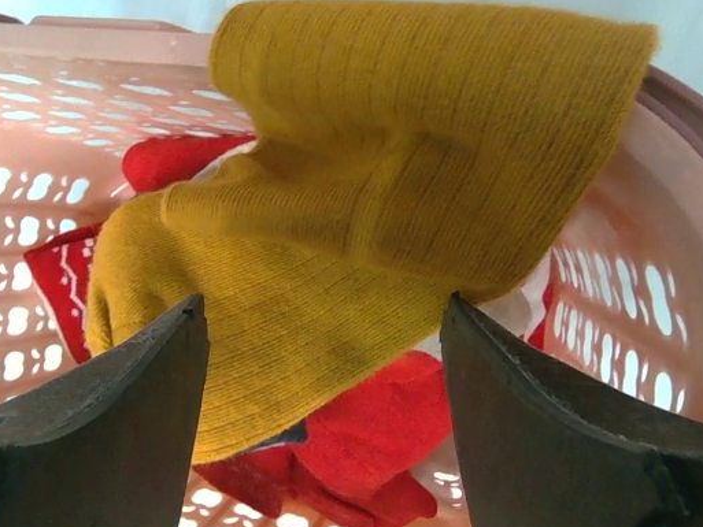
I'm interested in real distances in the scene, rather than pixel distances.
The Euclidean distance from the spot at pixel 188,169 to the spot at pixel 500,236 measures 0.135 m.
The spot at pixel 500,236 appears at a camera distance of 0.118 m.
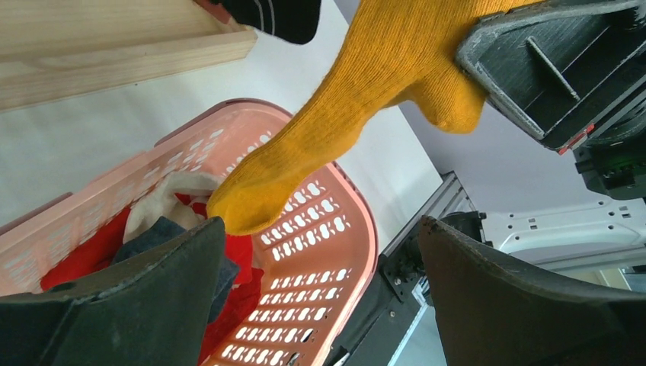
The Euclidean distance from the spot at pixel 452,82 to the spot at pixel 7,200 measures 0.379 m.
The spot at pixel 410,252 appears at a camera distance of 0.584 m.
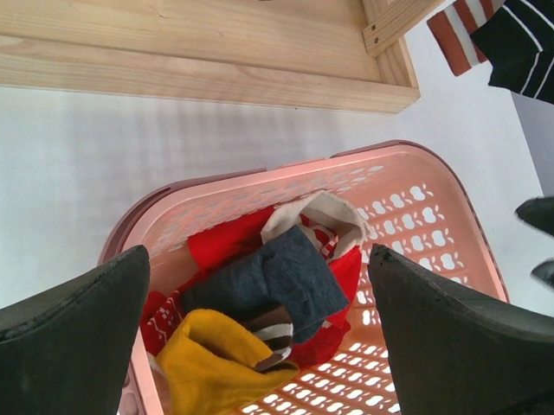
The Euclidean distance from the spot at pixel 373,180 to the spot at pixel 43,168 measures 0.303 m.
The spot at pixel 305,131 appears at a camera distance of 0.486 m.
